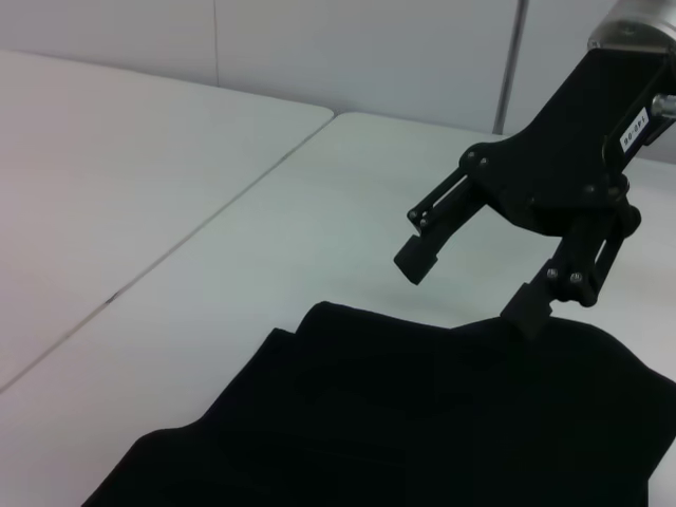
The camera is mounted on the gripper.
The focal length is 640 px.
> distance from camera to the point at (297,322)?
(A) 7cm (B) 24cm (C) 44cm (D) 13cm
C
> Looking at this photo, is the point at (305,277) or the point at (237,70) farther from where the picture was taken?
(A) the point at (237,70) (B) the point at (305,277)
A
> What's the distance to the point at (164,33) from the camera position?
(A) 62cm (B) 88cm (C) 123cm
B
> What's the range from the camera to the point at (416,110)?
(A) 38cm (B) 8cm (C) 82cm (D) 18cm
C
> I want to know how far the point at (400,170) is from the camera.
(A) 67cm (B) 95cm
A
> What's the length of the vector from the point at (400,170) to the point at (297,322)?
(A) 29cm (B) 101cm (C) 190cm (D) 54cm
A
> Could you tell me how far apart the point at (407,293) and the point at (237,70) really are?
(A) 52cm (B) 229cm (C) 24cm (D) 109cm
A
